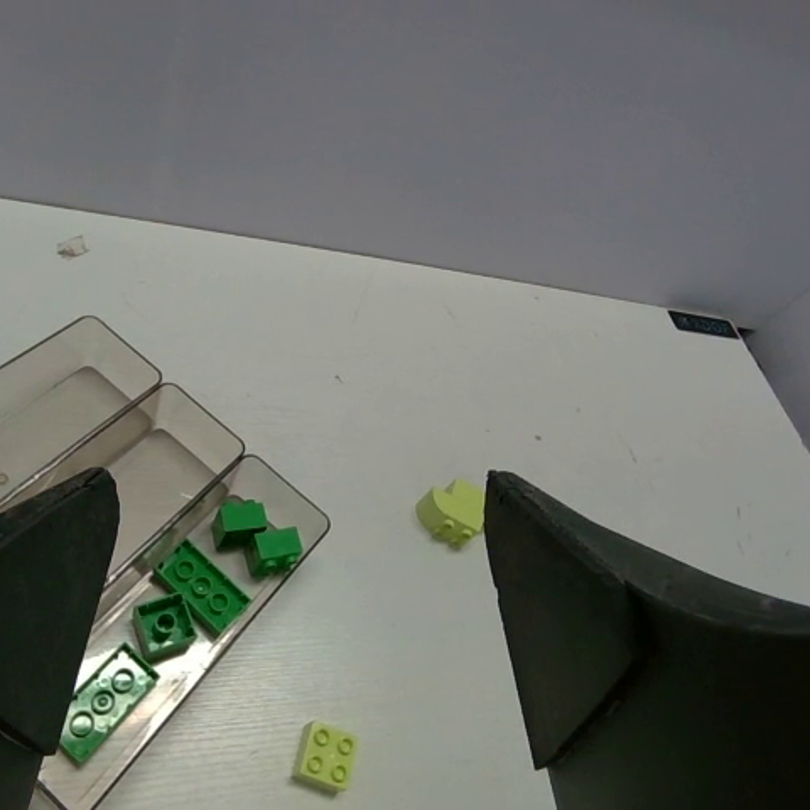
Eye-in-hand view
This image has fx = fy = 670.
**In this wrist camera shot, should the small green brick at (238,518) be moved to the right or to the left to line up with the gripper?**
right

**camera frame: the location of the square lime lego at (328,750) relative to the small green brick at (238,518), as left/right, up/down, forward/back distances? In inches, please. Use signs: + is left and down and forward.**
[-2.4, 5.4, -2.0]

